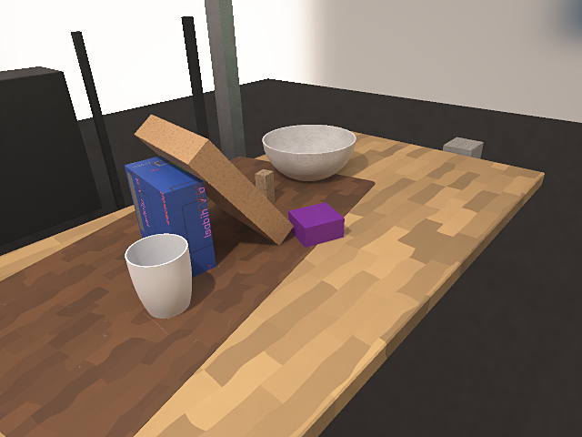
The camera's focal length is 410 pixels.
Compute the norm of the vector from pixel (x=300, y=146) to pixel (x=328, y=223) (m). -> 0.344
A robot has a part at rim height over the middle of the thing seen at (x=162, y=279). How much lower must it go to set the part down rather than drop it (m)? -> 0.078
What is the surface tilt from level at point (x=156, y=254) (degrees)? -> 88
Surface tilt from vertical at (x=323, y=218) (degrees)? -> 89
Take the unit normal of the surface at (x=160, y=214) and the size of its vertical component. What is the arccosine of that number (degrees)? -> 90
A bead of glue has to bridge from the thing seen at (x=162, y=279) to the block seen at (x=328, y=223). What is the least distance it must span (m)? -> 0.175
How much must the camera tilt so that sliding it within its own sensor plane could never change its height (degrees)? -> 61
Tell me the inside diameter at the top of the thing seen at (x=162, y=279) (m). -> 0.066
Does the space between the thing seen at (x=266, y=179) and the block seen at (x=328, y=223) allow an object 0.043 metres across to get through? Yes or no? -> Yes
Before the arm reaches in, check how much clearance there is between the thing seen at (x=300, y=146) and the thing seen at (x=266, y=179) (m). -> 0.055
